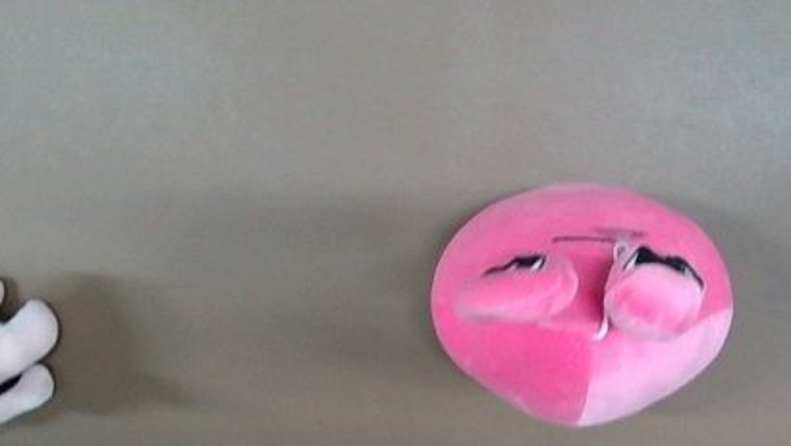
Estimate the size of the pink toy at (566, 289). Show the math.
Physical span ≈ 17.2 cm
Edges: (467, 223), (695, 375)
Apparent span = √((695 − 467)² + (375 − 223)²) = 274 px
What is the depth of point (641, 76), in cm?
51.2
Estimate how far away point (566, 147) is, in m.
0.529
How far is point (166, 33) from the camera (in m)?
0.556
